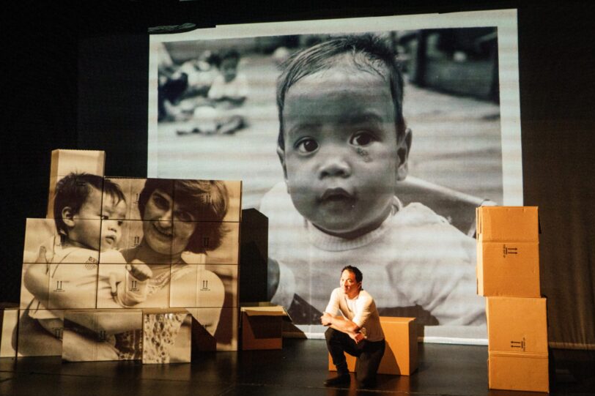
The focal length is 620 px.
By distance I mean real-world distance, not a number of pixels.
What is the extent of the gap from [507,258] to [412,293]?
1880 mm

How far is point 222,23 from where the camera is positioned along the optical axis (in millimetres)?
6438

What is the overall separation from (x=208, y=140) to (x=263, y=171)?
0.66m

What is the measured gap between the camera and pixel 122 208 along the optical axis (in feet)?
17.2

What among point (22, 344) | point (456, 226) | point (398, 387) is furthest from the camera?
point (456, 226)

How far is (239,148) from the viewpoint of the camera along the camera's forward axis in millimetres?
6333

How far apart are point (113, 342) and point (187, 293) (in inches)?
28.1

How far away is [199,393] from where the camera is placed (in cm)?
383

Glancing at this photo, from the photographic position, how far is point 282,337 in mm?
5928

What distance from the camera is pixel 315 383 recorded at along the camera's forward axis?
163 inches

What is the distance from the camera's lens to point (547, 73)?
582 cm

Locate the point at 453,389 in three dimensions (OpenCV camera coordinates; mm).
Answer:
(1006, 1230, 4030)

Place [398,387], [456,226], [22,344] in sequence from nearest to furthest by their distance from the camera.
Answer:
[398,387]
[22,344]
[456,226]

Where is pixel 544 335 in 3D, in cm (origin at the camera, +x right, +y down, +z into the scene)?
(157, 88, 398)

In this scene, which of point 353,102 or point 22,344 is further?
point 353,102

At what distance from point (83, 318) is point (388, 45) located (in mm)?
3756

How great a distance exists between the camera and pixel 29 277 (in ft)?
16.6

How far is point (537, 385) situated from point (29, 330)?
3.84m

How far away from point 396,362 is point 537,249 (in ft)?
4.11

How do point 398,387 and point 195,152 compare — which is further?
point 195,152

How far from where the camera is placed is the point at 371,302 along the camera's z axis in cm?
420

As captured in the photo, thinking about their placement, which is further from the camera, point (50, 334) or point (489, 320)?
point (50, 334)

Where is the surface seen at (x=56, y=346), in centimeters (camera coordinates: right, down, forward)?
(-196, 121, 508)
